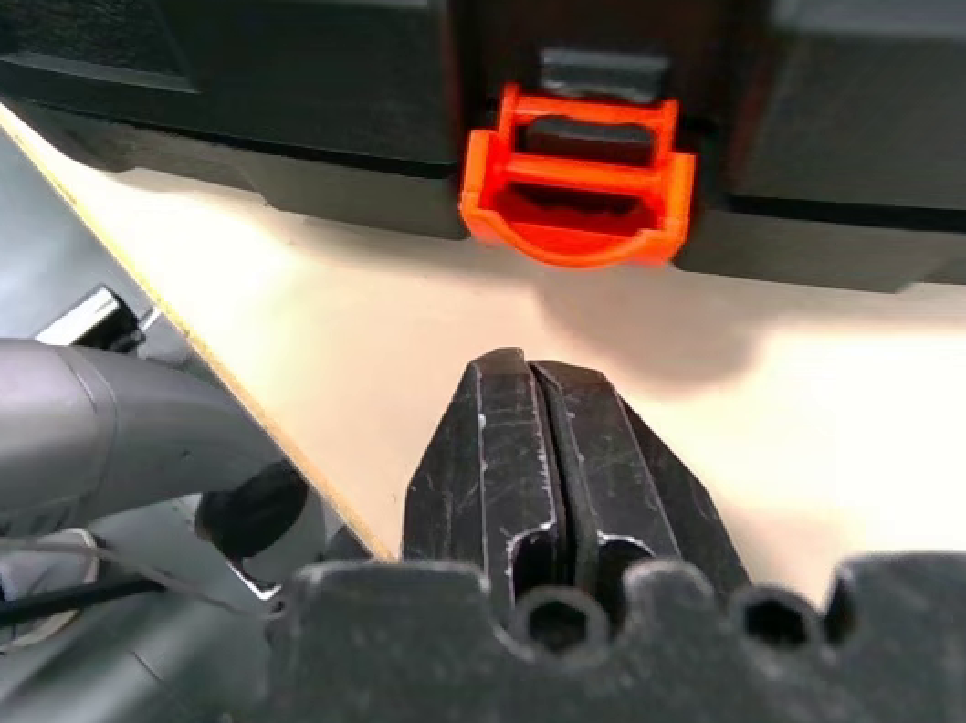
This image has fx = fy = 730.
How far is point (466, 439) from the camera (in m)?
0.073
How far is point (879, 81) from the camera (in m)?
0.073
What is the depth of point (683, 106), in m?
0.089
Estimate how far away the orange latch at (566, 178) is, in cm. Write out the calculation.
Real size ~ 2.7 cm
Endpoints: (465, 168), (692, 191)
Apparent size = sqrt((692 - 465)**2 + (191 - 168)**2) = 228 px
Distance from the camera = focal length * real size / apparent size = 730 * 2.7 / 228 = 8.6 cm
